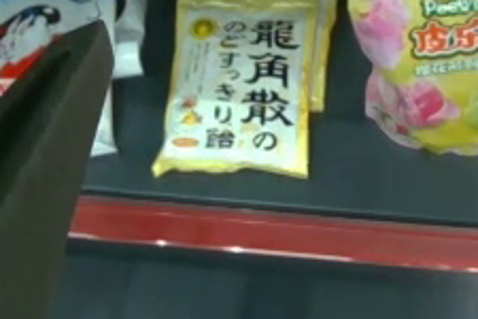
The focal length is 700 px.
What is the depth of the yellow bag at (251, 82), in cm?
63.3
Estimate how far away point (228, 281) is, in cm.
95.1
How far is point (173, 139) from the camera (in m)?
0.599
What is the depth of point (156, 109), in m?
0.637
